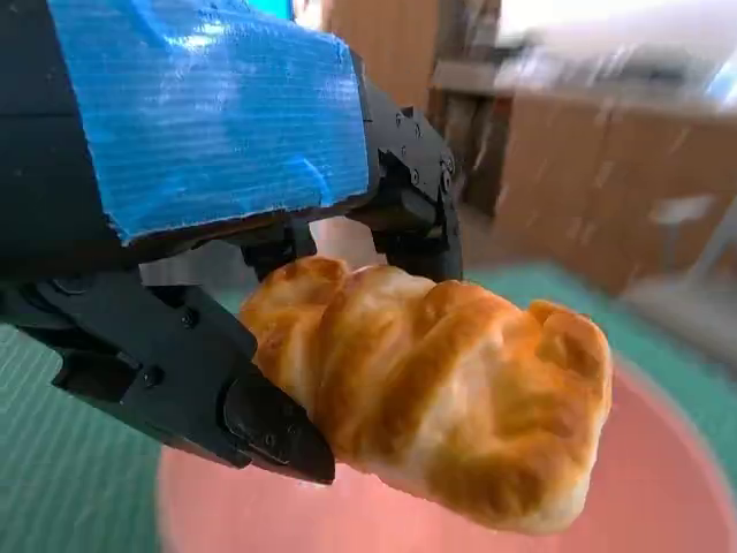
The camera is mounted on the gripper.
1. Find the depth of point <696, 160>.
It's about 1338 mm away.
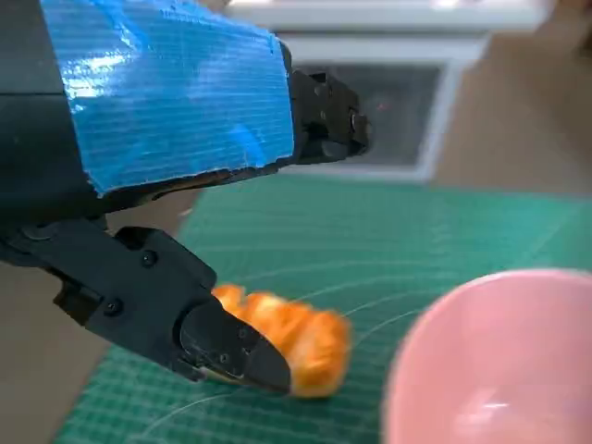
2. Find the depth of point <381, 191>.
It's about 401 mm away.
